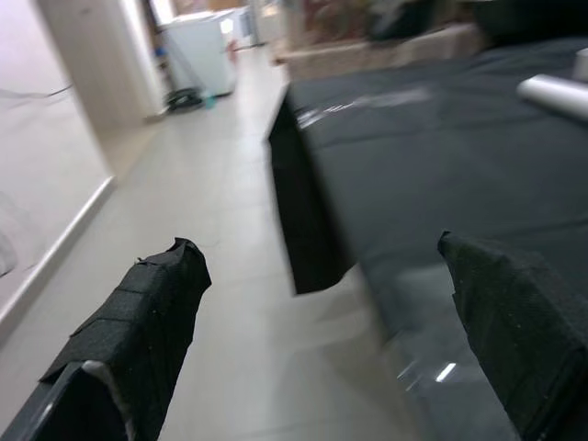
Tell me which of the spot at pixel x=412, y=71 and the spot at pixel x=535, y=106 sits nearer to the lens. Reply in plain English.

The spot at pixel x=535, y=106 is closer to the camera.

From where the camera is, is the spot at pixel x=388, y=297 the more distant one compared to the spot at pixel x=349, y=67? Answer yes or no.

No.

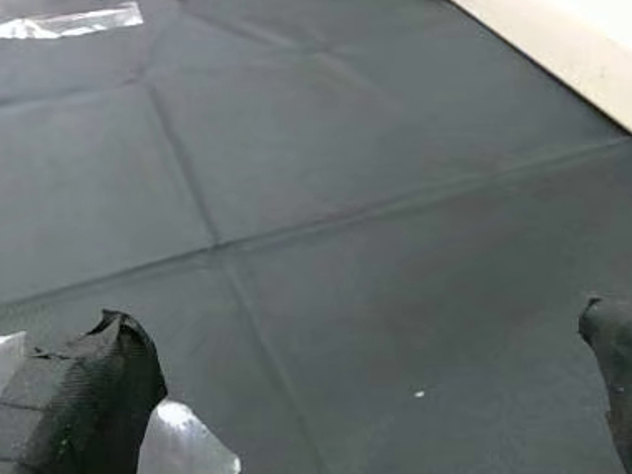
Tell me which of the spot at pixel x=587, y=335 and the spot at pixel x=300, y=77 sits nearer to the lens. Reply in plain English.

The spot at pixel x=587, y=335 is closer to the camera.

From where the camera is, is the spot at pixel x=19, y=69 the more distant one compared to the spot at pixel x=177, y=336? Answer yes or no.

Yes.

